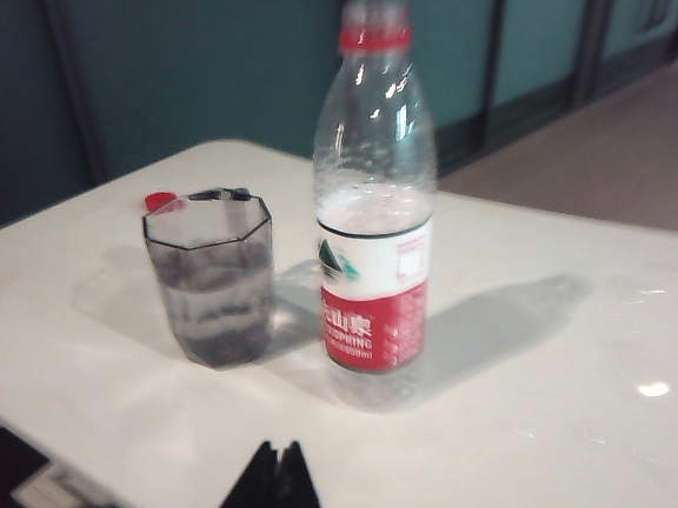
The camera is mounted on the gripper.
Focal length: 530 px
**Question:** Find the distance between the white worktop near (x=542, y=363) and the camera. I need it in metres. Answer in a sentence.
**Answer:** The photo places the white worktop near (x=542, y=363) at a depth of 0.37 m.

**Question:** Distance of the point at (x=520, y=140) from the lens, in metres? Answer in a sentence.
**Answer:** The distance from the camera to the point at (x=520, y=140) is 2.93 m.

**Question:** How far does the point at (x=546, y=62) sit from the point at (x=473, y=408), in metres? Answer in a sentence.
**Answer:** The 3D distance between the point at (x=473, y=408) and the point at (x=546, y=62) comes to 3.02 m.

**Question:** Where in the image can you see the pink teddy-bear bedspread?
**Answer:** I don't see a pink teddy-bear bedspread.

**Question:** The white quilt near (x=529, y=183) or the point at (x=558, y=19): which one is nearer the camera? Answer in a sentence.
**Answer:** I can't find the white quilt in this picture.

